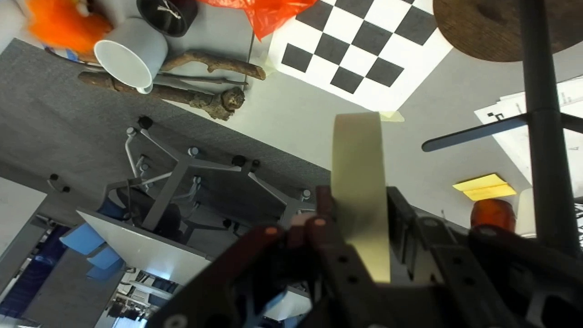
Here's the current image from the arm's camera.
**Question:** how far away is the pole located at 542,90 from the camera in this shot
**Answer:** 237 millimeters

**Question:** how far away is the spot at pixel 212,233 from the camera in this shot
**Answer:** 3366 millimeters

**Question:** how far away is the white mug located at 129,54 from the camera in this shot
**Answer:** 498 millimeters

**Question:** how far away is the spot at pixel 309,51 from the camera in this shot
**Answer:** 470 millimeters

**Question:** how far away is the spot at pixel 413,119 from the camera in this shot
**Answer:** 514 millimeters

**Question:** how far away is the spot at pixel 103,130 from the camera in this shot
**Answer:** 2539 millimeters

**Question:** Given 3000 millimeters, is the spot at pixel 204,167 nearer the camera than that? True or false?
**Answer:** true

